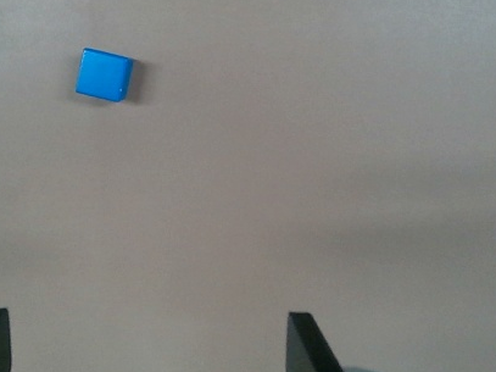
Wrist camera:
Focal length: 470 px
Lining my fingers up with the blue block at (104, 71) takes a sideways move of 7 centimeters left.
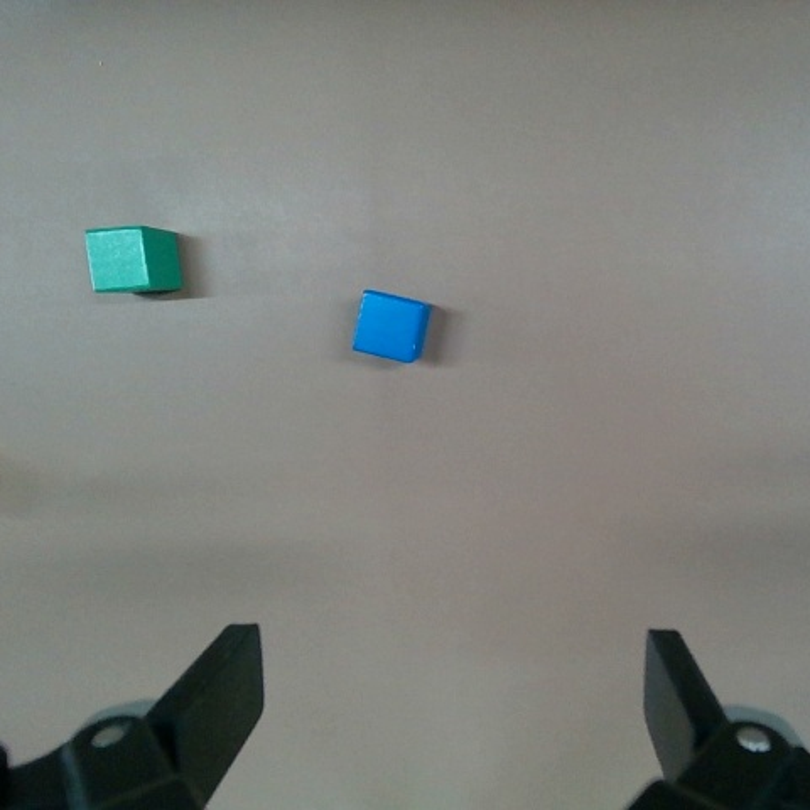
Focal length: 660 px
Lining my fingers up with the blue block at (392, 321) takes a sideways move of 7 centimeters left.
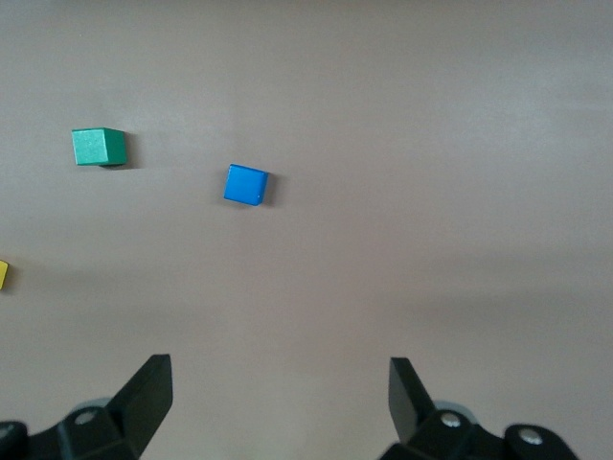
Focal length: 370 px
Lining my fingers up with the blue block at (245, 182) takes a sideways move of 7 centimeters left.
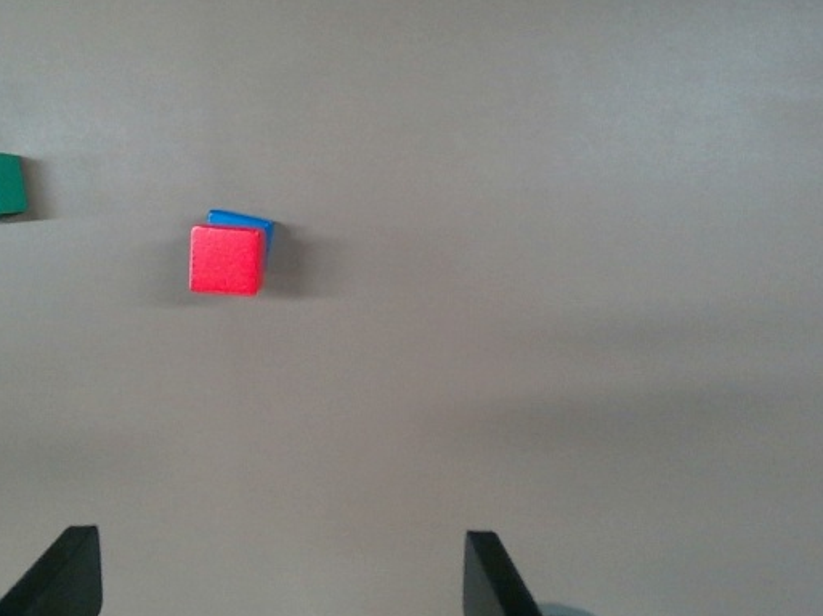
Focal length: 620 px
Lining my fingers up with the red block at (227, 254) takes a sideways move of 6 centimeters left.
